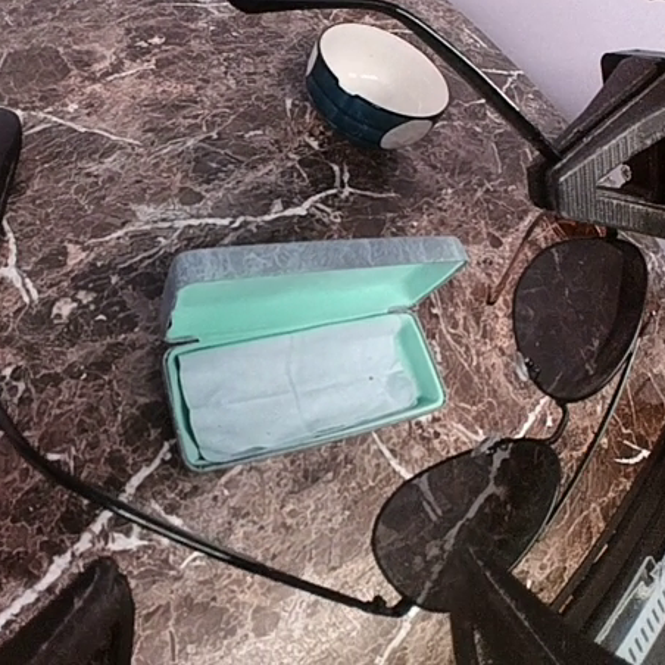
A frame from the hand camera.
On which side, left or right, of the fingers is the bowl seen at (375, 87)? Right
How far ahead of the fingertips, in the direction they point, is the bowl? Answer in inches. 13.0 in
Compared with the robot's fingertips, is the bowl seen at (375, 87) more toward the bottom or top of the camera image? Top
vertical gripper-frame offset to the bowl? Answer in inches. Up: 4.0 in
